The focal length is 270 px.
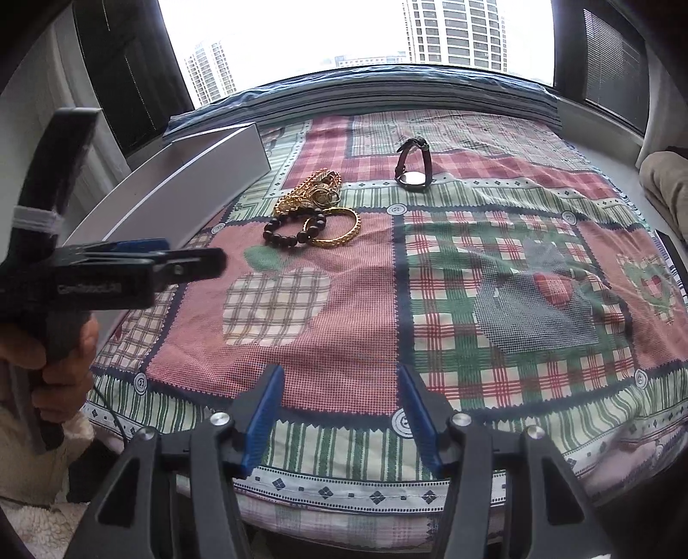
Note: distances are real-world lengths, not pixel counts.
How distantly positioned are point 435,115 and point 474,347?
56.1cm

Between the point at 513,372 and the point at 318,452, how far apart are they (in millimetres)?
153

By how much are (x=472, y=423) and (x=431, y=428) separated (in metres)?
0.01

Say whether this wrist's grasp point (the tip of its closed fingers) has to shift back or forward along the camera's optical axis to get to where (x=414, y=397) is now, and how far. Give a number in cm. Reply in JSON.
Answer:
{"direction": "back", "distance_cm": 3.7}

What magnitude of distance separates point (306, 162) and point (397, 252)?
284 mm

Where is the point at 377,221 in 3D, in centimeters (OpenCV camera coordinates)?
(4.2, -8.6, 28.8)

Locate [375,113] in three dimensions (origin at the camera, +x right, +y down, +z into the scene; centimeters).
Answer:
(8.5, -44.2, 52.1)

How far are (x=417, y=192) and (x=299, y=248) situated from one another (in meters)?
0.17

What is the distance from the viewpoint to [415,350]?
7.50 inches

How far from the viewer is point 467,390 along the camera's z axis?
16.5cm

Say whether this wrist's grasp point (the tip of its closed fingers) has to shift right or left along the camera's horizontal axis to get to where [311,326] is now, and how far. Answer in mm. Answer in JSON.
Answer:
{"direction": "left", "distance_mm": 24}

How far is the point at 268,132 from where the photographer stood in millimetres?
566

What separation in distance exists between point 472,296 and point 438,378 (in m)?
0.08

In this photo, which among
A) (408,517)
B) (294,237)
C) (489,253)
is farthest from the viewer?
(294,237)

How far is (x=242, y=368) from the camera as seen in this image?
0.20 m

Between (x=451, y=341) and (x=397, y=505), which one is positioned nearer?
(x=397, y=505)

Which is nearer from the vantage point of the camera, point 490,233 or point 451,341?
point 451,341

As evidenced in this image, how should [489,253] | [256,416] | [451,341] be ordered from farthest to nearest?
[489,253]
[451,341]
[256,416]

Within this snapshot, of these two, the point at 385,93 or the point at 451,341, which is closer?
the point at 451,341

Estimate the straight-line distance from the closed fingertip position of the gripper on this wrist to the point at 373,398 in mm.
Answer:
61

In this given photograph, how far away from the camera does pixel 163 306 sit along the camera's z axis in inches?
10.27

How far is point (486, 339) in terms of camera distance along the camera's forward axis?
0.18 m

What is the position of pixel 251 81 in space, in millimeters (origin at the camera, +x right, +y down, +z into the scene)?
(-294, -714, 620)

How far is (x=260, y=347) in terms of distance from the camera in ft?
0.67

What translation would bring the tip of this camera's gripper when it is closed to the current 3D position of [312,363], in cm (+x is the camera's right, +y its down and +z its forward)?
(-2.2, 1.3, 6.4)

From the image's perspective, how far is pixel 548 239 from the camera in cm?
23.1

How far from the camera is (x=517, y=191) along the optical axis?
0.935ft
